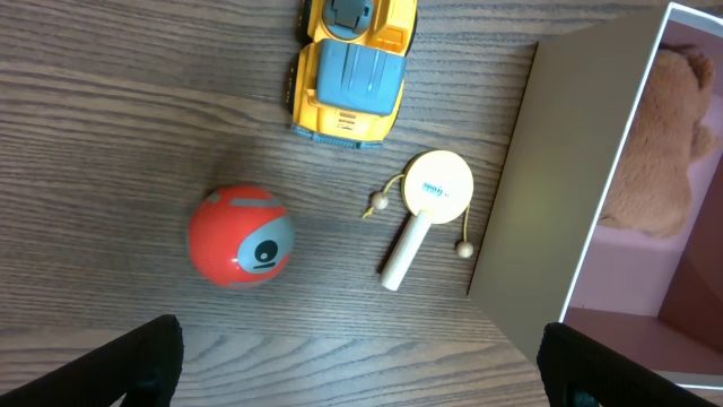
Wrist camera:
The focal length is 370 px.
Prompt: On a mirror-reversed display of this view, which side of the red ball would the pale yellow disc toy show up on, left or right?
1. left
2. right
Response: 1.

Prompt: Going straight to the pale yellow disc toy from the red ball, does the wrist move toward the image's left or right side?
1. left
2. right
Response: 2.

